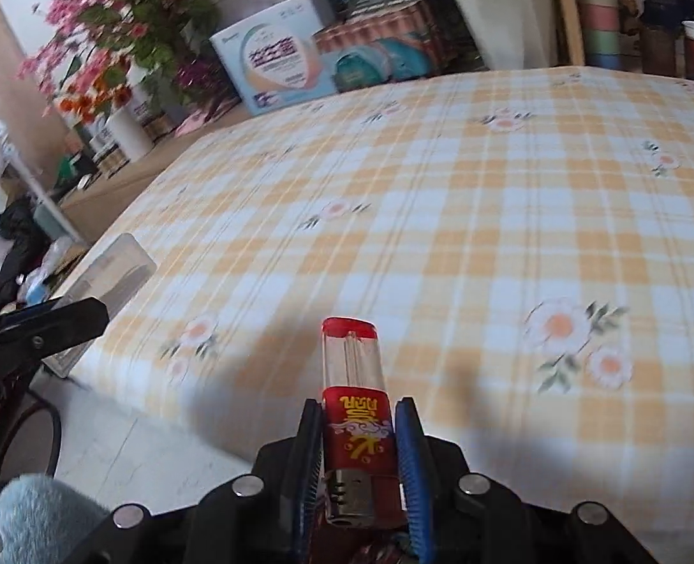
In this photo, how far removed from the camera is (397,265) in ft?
0.917

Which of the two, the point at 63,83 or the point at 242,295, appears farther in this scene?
the point at 63,83

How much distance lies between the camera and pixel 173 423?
27.3 centimetres

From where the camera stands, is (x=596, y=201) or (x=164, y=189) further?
(x=164, y=189)

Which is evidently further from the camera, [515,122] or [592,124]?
[515,122]

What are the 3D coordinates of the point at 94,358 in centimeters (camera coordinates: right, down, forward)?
(-27.8, 7.8, 36.0)

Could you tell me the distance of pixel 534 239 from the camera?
25.0 centimetres

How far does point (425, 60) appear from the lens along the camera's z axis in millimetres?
574

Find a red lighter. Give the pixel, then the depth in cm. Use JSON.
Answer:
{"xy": [358, 417], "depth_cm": 11.8}

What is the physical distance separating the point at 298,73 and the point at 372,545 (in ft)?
2.927

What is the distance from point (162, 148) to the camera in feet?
3.652

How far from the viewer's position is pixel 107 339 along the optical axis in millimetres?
364

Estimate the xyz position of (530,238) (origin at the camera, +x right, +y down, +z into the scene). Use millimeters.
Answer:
(127, -32, 253)

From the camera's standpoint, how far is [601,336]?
183 mm

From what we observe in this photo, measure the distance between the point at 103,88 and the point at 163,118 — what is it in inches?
10.79

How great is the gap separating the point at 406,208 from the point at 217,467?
737 mm

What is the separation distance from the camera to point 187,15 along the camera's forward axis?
88.8 centimetres

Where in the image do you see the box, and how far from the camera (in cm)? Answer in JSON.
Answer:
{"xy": [115, 268], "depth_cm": 16.7}

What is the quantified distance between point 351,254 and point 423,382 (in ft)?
0.429
